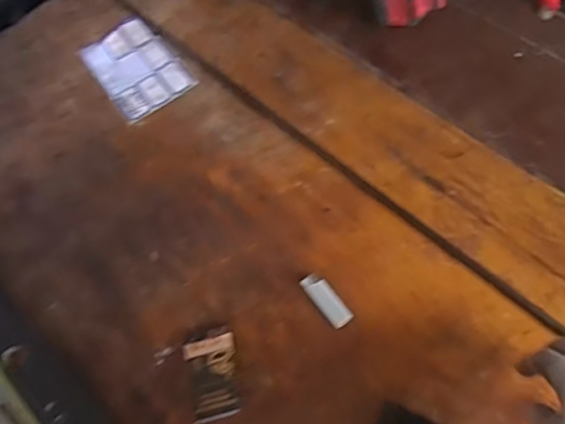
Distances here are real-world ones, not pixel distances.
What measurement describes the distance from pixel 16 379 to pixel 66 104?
1.449 ft

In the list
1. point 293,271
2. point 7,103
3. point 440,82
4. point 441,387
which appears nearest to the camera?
point 441,387

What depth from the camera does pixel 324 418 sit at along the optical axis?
25.74 inches

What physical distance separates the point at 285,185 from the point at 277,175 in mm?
20

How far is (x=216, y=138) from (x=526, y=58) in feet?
1.58

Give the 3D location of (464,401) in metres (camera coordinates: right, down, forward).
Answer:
(0.205, 0.212, 0.636)

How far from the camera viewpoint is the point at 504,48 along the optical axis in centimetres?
86.1

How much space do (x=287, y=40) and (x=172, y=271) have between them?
0.42 meters

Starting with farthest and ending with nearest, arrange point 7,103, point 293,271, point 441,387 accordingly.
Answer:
1. point 7,103
2. point 293,271
3. point 441,387

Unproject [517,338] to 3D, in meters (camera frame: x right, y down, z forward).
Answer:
(0.271, 0.145, 0.645)

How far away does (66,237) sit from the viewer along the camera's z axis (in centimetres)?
86.1

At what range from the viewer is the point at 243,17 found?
0.98m

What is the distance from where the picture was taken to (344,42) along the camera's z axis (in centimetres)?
92.7

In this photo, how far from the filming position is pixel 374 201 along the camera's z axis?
30.84 inches

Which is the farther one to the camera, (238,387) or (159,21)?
(159,21)

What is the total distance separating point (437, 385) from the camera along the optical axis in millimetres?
649

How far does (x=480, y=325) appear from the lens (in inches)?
26.21

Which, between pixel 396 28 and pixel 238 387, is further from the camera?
pixel 396 28

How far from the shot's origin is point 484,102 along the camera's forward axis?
2.675 feet

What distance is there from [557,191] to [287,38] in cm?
48.9

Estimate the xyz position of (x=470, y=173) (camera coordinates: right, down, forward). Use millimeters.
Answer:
(257, -53, 766)

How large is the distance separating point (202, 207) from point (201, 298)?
5.19 inches
